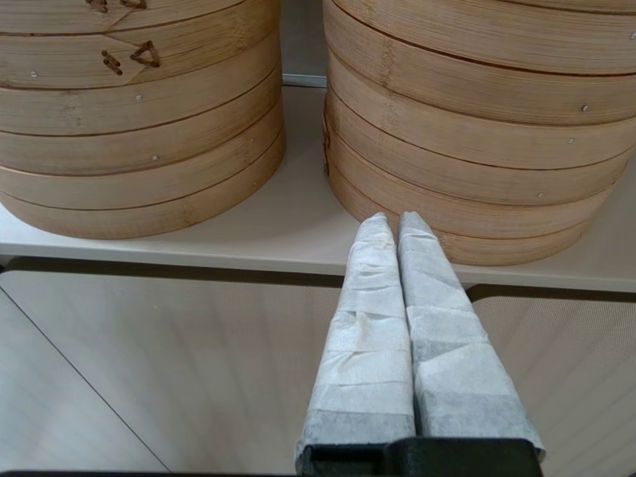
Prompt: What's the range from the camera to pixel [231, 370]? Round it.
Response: approx. 44 cm

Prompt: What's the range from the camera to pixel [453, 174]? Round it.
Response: approx. 25 cm

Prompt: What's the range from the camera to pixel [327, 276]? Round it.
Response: approx. 33 cm

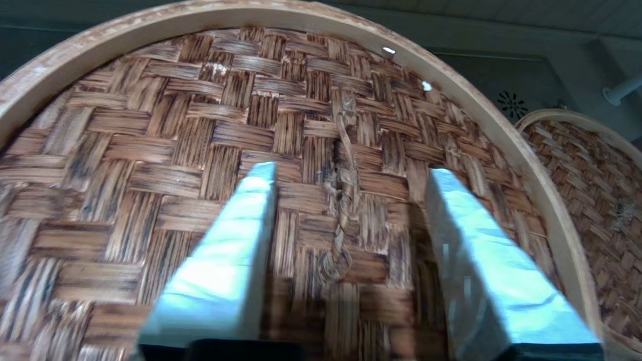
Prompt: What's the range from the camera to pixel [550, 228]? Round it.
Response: approx. 17 cm

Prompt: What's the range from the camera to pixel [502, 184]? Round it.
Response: approx. 18 cm

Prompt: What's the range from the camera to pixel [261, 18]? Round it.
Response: approx. 17 cm

